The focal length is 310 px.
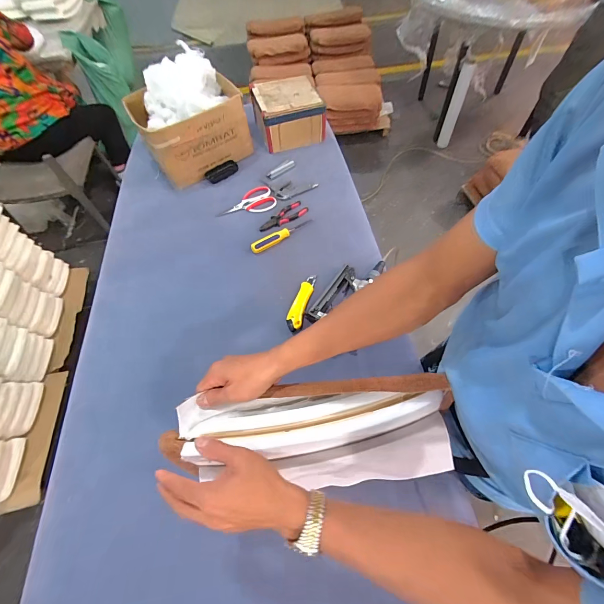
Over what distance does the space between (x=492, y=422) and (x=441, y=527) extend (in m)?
0.119

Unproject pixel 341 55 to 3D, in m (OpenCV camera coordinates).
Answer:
(0.275, -1.716, 2.129)

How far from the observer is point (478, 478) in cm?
47.9

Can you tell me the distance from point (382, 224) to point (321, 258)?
47.71 inches

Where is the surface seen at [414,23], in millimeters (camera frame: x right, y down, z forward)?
(631, -1568, 1722)

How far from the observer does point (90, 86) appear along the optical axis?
198.5cm

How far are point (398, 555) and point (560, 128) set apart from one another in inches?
15.28

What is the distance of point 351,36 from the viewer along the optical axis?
2.164 metres

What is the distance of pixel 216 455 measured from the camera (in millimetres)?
348

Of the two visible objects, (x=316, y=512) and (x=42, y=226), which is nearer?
(x=316, y=512)

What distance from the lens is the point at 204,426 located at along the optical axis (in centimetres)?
42.0

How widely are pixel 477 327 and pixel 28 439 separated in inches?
64.64

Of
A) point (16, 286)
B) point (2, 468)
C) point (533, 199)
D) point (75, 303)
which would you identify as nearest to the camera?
point (533, 199)

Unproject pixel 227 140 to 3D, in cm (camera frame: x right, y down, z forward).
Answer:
(-23.9, -51.5, 97.4)

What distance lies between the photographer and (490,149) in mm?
2177

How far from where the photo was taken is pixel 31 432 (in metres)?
1.237

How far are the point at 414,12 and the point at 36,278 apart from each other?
2.397m

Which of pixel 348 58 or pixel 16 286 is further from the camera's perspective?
pixel 348 58

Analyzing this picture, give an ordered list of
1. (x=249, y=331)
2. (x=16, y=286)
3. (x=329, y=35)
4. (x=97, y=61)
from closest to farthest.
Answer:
1. (x=249, y=331)
2. (x=16, y=286)
3. (x=97, y=61)
4. (x=329, y=35)

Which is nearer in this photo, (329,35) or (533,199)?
(533,199)

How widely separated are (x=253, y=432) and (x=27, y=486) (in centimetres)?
133.1

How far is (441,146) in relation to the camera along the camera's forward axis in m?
2.201

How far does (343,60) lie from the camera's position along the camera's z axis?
2102mm
